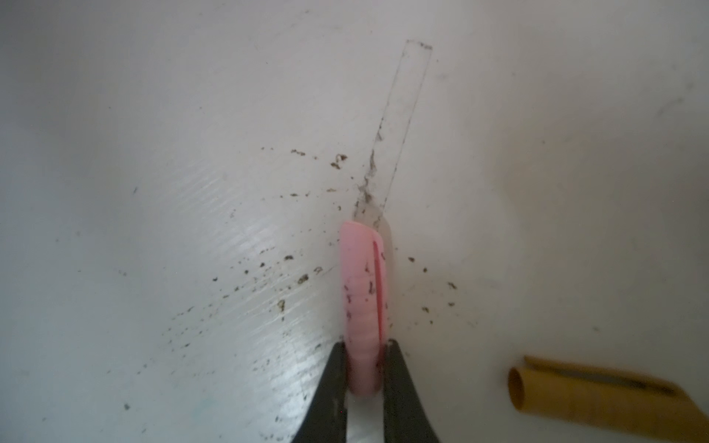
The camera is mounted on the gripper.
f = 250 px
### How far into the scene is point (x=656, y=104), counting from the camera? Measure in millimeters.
98

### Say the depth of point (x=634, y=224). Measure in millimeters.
94

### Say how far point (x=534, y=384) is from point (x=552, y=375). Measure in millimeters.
8

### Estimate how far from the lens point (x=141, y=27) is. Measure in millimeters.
125

